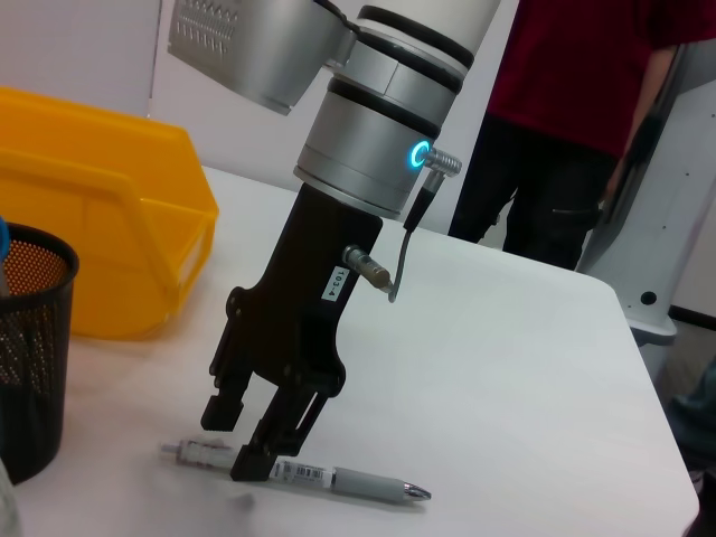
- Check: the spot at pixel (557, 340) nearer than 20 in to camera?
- No.
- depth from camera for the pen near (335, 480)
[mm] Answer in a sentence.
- The pen near (335, 480) has a depth from the camera of 369 mm.
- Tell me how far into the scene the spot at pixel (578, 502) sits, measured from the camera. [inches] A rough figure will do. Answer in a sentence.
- The spot at pixel (578, 502) lies at roughly 16 in from the camera.
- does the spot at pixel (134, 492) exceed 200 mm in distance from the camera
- Yes.
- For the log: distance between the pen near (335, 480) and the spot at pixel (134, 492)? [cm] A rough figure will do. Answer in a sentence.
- As the crow flies, the pen near (335, 480) to the spot at pixel (134, 492) is 10 cm.
